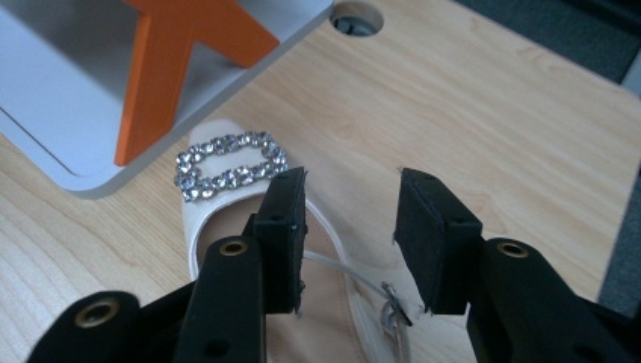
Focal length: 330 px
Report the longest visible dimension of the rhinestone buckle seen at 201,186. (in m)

0.06 m.

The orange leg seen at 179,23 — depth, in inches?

7 in.

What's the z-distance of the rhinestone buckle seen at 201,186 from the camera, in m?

0.16 m.

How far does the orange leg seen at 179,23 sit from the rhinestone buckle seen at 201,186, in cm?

9 cm.

